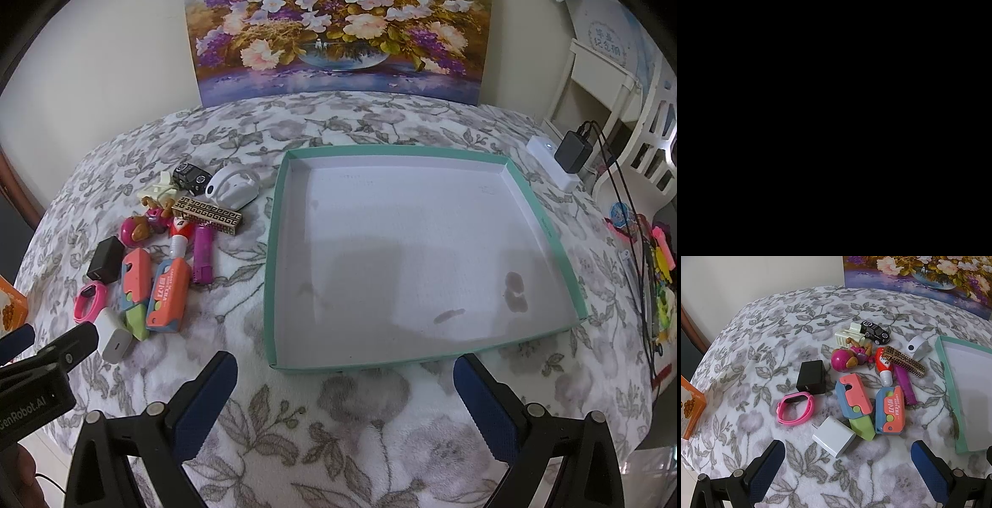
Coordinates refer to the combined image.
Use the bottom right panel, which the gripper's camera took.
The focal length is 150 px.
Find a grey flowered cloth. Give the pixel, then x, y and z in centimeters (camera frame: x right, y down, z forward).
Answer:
(755, 348), at (-21.2, -9.2, 34.5)

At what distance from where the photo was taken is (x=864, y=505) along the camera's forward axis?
5.69 inches

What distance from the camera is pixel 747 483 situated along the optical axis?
0.180 ft

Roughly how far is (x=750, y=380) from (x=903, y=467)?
32.9 centimetres

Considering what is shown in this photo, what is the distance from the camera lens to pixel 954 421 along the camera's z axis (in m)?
0.17

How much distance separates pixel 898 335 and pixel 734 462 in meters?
0.42

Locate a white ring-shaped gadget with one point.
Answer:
[917,347]

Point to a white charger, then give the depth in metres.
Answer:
(834,439), 0.177 metres

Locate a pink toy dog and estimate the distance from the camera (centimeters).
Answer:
(850, 357), 23.9 centimeters

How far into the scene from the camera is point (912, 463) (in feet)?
0.54

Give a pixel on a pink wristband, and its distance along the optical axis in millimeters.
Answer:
[795, 410], 236 millimeters

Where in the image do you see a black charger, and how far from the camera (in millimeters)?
(812, 380), 228 millimeters

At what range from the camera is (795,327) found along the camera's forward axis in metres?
0.36

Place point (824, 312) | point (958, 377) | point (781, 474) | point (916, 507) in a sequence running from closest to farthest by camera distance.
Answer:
point (916, 507), point (781, 474), point (958, 377), point (824, 312)

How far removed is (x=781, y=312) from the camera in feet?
1.40

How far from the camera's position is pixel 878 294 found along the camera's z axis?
412 millimetres

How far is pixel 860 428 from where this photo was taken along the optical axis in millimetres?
193

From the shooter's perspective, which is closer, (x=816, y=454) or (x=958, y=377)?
(x=816, y=454)

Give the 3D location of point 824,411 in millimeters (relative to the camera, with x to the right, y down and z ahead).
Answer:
(-19, 46, 228)

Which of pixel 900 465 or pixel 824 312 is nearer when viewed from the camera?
pixel 900 465

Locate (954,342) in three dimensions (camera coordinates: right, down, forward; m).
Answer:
(0.255, -0.097, 0.246)

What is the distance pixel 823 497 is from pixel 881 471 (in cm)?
8.8

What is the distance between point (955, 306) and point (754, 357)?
0.67 meters
